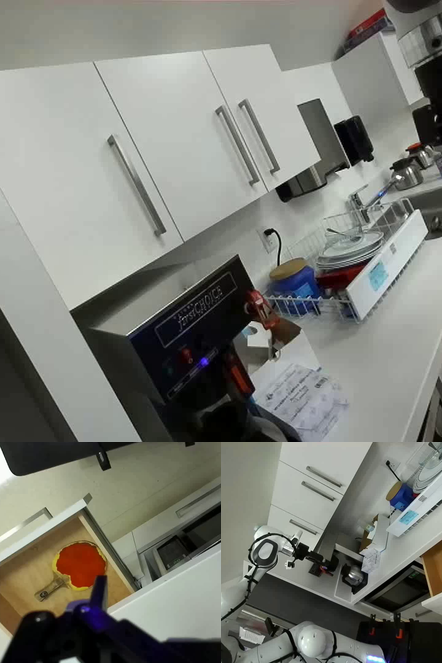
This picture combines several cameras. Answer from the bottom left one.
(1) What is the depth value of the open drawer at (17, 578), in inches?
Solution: 31.0 inches
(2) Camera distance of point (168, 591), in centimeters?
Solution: 64.2 centimeters
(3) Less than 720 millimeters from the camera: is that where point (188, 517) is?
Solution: no
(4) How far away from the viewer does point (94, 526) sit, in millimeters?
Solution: 722 millimeters
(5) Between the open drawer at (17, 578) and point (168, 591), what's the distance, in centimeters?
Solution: 46.5 centimeters
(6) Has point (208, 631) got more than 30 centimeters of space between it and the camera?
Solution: yes
